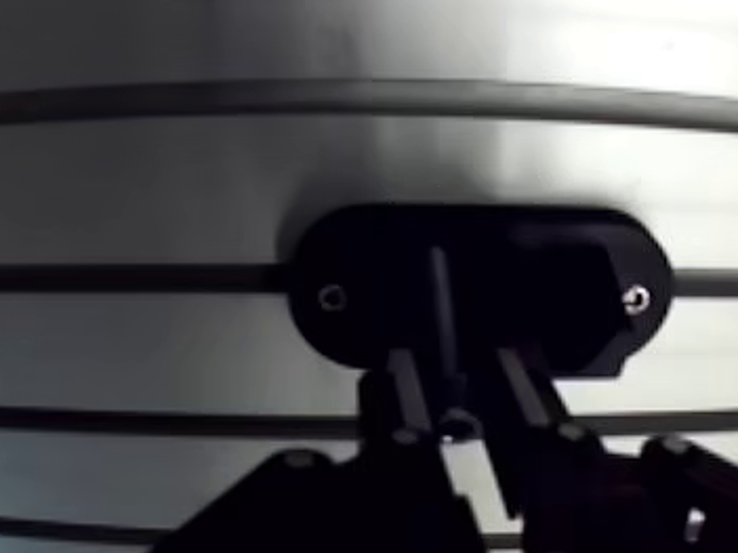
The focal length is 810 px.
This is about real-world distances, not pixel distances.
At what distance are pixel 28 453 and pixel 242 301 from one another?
0.309ft

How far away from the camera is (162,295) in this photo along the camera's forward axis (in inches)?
8.59

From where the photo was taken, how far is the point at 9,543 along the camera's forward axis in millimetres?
262

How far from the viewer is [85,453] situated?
0.242 metres

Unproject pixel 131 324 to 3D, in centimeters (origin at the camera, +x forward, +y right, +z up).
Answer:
(22.2, -6.7, -1.4)

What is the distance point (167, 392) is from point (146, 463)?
30 mm

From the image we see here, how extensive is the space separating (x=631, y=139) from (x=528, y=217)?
0.035 m

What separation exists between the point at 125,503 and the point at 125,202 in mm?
107

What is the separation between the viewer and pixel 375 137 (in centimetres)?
20.0

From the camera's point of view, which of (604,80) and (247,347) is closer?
(604,80)

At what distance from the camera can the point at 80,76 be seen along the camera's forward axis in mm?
188

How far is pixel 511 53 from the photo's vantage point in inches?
7.48

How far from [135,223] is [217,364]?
0.048 metres

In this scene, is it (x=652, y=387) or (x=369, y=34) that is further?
(x=652, y=387)

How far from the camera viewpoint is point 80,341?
224mm

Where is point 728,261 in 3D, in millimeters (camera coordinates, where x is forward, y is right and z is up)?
(218, 104, 5)

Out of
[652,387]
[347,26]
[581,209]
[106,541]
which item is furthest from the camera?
[106,541]

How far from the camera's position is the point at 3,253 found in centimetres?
20.9

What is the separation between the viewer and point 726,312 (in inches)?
8.90

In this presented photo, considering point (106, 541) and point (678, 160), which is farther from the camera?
point (106, 541)

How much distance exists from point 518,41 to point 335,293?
0.079m

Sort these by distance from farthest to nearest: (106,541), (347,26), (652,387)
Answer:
(106,541), (652,387), (347,26)

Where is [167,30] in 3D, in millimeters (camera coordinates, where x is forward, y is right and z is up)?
(185, -48, 60)
